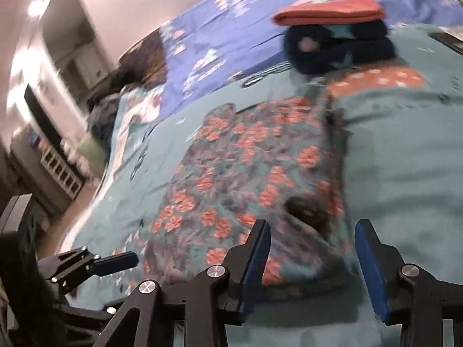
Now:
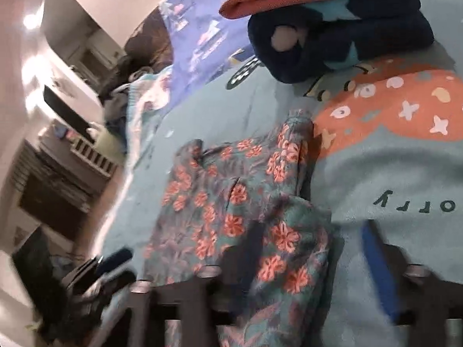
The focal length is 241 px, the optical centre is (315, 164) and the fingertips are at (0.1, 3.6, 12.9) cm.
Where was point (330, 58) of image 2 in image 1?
[334, 60]
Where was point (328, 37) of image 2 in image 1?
[333, 48]
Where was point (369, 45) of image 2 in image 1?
[358, 54]
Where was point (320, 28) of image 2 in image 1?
[327, 43]
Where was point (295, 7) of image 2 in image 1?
[318, 26]
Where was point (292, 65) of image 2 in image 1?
[308, 63]
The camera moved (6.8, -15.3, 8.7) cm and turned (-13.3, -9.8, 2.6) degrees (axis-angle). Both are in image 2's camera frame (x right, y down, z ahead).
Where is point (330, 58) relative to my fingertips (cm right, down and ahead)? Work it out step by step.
Same point in image 1: (334, 60)
Lens distortion: too large to triangulate
Depth by eye ≈ 23.6 cm
Right of the camera ≈ 1.6 cm
Down from the camera ≈ -11.1 cm
Offset = (right, down, depth) - fingertips = (1.6, -11.1, 23.6) - (0.1, 3.6, 12.9) = (1.5, -14.7, 10.7) cm
Between the fingers? no
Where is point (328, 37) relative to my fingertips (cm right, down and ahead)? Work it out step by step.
Same point in image 1: (333, 48)
Lens distortion: too large to triangulate
Depth by eye ≈ 22.0 cm
Right of the camera ≈ 1.3 cm
Down from the camera ≈ -12.9 cm
Offset = (right, down, depth) - fingertips = (1.3, -12.9, 22.0) - (0.1, 3.6, 12.9) = (1.2, -16.5, 9.1) cm
Between the fingers? no
